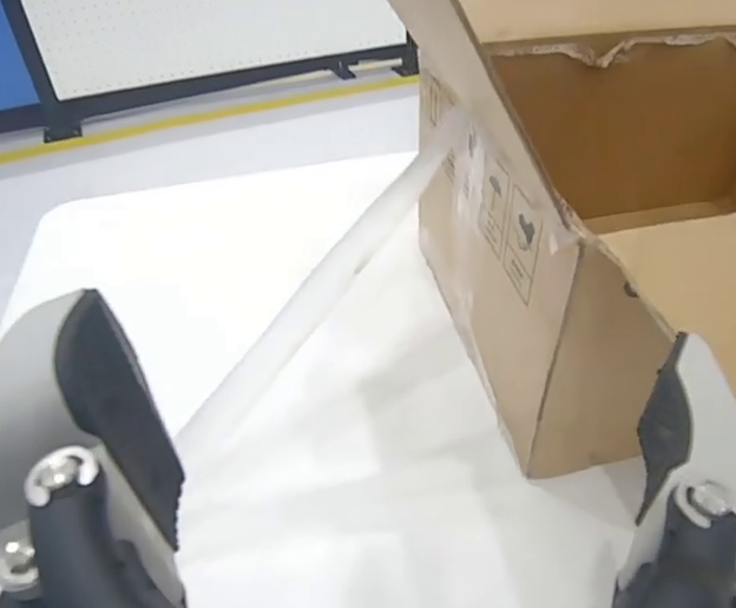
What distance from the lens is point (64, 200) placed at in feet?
5.967

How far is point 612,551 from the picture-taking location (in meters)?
0.276

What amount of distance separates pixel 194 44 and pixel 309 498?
90.37 inches

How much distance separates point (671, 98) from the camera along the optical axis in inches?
17.11

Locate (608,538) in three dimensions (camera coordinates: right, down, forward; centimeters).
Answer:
(12.2, 12.0, 28.1)

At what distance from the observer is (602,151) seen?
1.491 ft

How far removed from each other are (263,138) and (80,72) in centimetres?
73.8

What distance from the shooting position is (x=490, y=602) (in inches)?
10.31

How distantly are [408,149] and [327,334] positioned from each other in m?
1.684

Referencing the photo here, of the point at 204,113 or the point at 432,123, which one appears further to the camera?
the point at 204,113

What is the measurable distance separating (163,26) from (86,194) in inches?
29.73

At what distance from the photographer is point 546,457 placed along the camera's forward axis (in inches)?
11.68

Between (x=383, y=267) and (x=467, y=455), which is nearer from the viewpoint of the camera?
(x=467, y=455)

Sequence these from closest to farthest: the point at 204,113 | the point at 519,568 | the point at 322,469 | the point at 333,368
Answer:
the point at 519,568
the point at 322,469
the point at 333,368
the point at 204,113

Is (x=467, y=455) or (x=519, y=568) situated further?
(x=467, y=455)

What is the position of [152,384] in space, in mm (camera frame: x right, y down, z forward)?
(-144, 54, 379)

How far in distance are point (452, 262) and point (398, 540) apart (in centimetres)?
17.9

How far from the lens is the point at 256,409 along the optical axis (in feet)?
1.176

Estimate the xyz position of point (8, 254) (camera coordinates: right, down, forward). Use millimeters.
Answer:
(-1026, -142, 1608)

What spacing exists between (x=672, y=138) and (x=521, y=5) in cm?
17.3

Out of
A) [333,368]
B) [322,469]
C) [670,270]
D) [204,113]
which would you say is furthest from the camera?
[204,113]

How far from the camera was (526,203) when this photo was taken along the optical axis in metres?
0.247

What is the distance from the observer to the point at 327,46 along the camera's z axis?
7.877 ft
